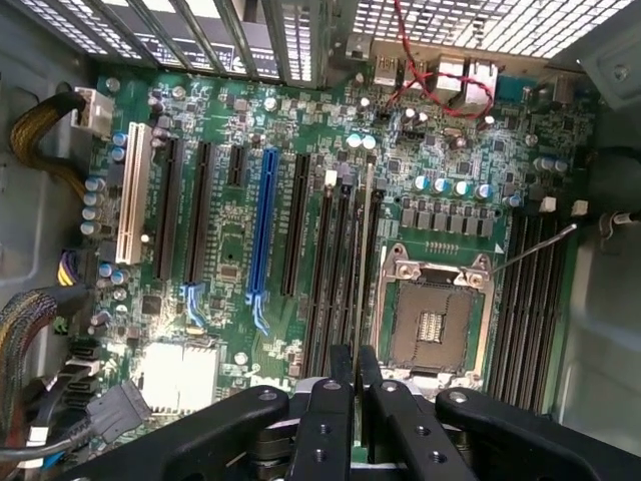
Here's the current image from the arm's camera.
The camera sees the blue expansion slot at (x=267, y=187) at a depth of 0.242 m.
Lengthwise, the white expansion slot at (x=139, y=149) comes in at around 0.084 m.
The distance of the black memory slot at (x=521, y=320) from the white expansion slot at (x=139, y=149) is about 0.262 m.
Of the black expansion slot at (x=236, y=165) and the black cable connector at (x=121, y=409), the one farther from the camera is the black expansion slot.
